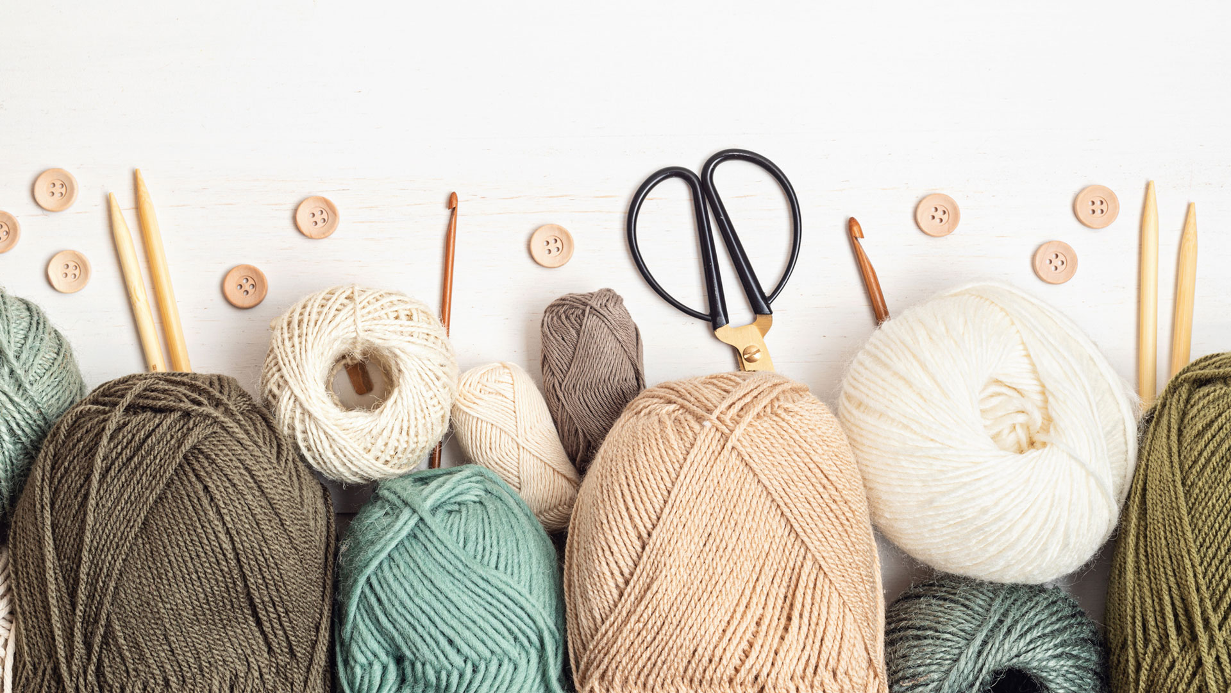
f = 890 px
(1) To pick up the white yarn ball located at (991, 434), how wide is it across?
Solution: ~3.9 inches.
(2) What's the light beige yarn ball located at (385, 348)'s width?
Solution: ~2.6 inches.
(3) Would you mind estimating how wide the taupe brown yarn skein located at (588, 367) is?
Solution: ~1.4 inches.
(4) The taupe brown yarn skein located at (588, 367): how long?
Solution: ~2.5 inches.
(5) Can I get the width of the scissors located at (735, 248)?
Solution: ~2.4 inches.
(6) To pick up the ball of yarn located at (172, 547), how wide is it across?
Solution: ~4.0 inches.
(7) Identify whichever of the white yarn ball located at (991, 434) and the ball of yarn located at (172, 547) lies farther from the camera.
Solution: The white yarn ball.
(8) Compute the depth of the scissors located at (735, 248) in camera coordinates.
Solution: ~13.1 inches.
